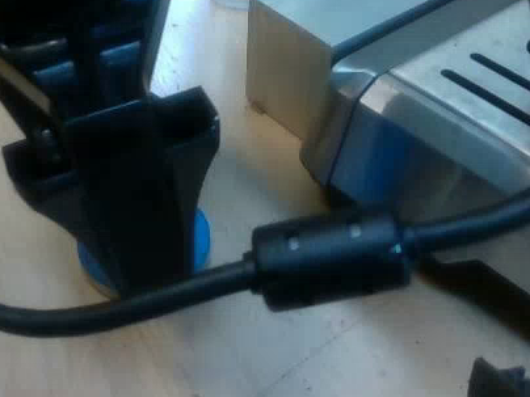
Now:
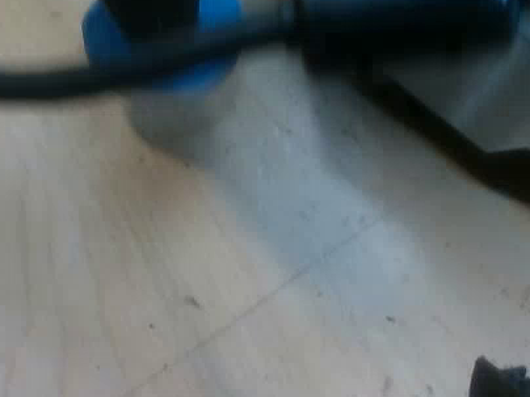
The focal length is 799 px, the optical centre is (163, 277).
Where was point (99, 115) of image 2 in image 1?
hidden
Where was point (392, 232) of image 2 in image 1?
[369, 333]
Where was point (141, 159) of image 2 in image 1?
hidden
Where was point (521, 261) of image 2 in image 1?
[481, 355]
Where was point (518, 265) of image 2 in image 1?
hidden
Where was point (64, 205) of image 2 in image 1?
hidden
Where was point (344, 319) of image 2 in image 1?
out of view
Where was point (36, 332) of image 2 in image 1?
out of view
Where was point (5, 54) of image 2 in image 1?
hidden
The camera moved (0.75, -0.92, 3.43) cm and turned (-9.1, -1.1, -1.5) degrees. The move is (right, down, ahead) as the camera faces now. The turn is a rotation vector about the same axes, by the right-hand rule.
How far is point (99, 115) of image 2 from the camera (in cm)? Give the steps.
Match in image 1: hidden, so can't triangulate
Depth ~ 27.9 cm
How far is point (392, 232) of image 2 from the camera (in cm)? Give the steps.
Match in image 1: (369, 333)
Lens distortion: small
Without the rotation = (369, 333) rotated by (9.1, 1.1, 1.5) degrees = (386, 211)
Disparity in y = 211 - 232 = -21 px
Pixels from centre = 211 - 277 = -66 px
Depth = (focal length * move down - pixels from centre * move ahead) / disparity = (799 * (-0.92) - (-66) * 3.43) / (-21) = (-735.08 - (-226.38)) / (-21) = -508.7 / (-21) = 24.2 cm
